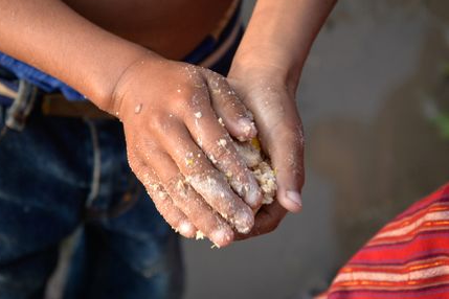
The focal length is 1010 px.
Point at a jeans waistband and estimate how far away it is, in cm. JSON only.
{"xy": [5, 86], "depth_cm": 87.4}
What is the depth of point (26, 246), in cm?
95.8
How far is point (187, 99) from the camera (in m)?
0.721
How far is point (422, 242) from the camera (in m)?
0.756
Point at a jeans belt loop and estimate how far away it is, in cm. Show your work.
Location: (21, 106)
Edge pixels: (13, 129), (29, 84)
Size in the image = sqrt((29 - 13)^2 + (129 - 84)^2) = 48 px
True size ≈ 4.1 cm
Distance = focal length * true size / size in the image = 1010 * 4.1 / 48 = 86.3 cm
